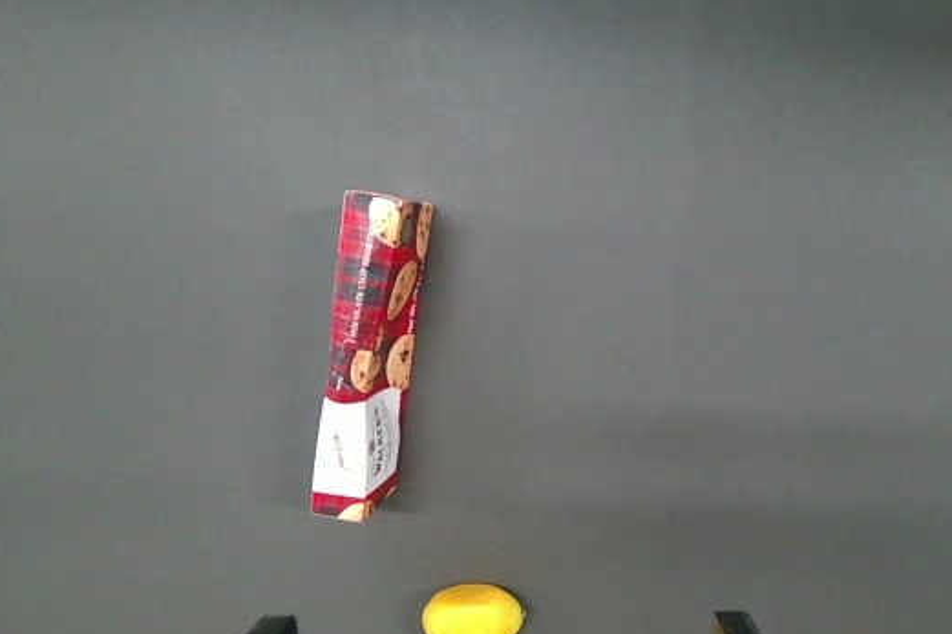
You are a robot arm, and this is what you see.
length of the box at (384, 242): 22.4cm
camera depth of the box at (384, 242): 46.2cm
